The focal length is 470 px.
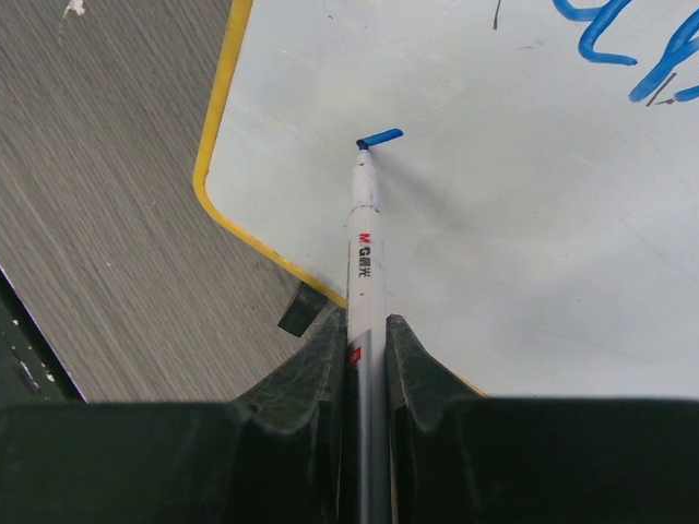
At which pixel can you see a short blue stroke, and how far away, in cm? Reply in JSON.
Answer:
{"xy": [381, 139], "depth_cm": 16.0}

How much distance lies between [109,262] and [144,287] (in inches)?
0.85

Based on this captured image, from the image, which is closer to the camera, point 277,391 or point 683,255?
point 277,391

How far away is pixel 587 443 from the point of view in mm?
32

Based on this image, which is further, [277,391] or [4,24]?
[4,24]

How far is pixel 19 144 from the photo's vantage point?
244 mm

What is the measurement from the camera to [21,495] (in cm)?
3.2

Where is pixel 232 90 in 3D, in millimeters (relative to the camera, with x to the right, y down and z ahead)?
(-41, -61, 171)

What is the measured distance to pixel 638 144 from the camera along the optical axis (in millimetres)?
127

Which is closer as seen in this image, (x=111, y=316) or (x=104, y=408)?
(x=104, y=408)

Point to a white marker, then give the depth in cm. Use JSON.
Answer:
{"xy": [364, 251], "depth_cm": 12.9}

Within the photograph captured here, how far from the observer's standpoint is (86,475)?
3.2cm

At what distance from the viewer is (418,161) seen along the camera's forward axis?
0.526ft

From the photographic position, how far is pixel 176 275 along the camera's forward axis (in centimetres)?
25.1

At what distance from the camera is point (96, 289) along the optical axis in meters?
0.25

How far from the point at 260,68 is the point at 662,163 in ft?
0.42

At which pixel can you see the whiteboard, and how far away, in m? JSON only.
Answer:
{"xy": [575, 273], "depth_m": 0.165}

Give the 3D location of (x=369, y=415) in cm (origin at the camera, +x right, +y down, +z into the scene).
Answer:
(0.4, 3.3, 10.0)

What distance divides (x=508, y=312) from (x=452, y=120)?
0.282 feet

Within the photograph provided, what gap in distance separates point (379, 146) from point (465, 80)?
0.04 meters
